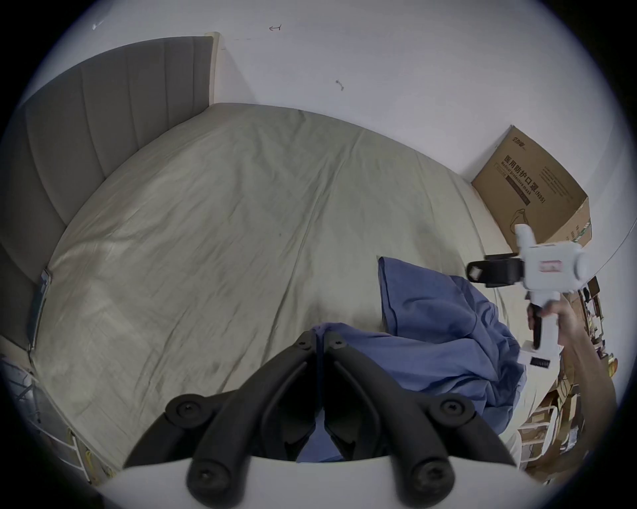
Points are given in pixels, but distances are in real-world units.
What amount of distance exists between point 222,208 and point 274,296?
0.169m

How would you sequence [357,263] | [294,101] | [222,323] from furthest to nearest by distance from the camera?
[294,101], [357,263], [222,323]

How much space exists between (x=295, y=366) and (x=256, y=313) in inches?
5.67

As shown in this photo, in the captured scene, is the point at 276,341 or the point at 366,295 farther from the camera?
the point at 366,295

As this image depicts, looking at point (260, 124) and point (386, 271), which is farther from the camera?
point (260, 124)

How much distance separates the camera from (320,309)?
0.226 m

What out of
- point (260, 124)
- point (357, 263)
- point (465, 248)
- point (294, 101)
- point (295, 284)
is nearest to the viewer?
point (295, 284)

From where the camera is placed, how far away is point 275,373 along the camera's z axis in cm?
6.6

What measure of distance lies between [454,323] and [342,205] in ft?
0.928

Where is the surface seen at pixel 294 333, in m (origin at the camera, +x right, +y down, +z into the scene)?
(-0.028, 0.089, 0.202)

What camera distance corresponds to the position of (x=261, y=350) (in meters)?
0.183

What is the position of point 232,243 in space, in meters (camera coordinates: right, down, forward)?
(-0.120, -0.017, 0.244)

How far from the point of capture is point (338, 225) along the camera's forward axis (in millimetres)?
313

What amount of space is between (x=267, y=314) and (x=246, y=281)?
4.9 centimetres

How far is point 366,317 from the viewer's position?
23.5cm

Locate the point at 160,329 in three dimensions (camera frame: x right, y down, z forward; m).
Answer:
(-0.184, 0.087, 0.157)

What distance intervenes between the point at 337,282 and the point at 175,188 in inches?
13.22

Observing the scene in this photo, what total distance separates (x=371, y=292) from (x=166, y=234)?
31.4cm

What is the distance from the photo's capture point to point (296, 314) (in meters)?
0.215

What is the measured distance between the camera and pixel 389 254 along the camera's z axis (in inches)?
12.11

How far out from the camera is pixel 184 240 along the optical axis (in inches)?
8.87

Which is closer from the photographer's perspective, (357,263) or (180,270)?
(180,270)

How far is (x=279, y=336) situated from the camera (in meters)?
0.196
